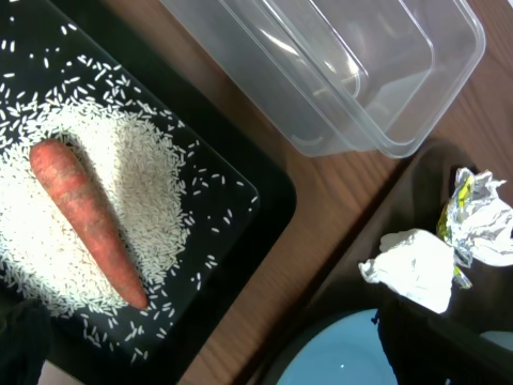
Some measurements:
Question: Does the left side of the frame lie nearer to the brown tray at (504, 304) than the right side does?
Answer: no

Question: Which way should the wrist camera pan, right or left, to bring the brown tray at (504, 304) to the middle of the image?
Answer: right

